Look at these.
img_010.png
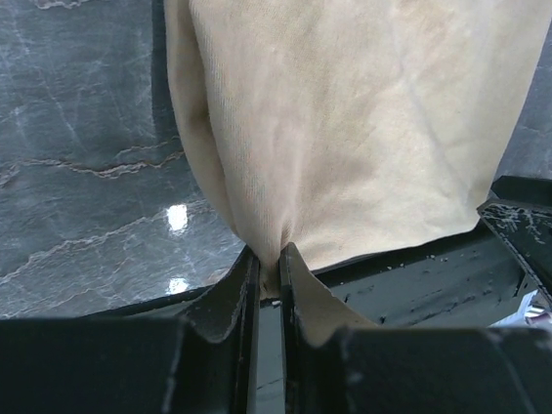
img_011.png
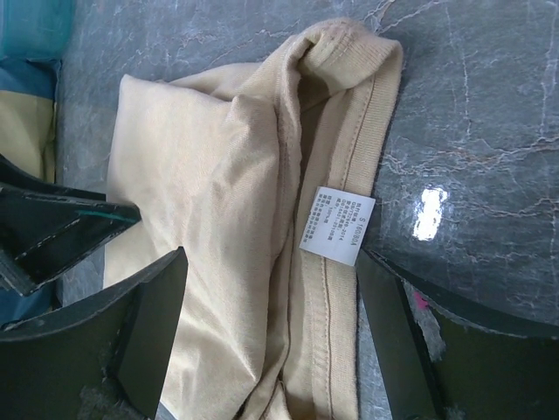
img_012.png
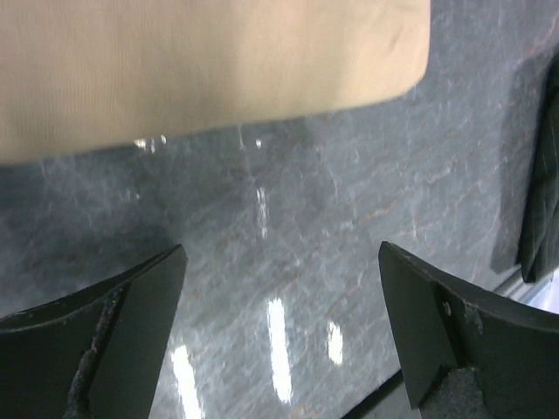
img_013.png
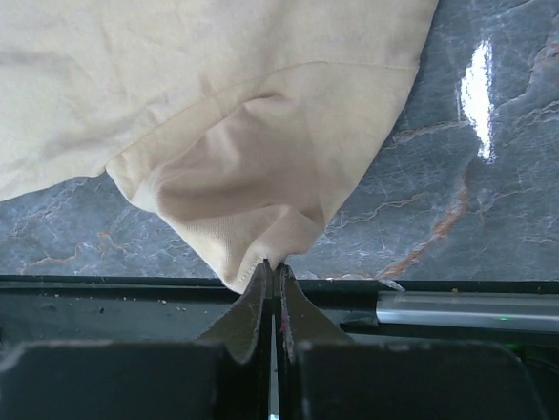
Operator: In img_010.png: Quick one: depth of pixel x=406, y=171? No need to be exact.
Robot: 7 inches
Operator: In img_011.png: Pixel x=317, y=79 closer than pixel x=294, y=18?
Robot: Yes
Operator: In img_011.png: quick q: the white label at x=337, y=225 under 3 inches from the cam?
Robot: No
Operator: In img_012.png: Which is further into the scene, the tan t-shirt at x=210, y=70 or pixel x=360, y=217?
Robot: Pixel x=360, y=217
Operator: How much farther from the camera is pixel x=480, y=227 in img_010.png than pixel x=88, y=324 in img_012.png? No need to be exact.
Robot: 9 inches
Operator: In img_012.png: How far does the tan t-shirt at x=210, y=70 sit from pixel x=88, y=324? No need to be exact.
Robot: 3 inches
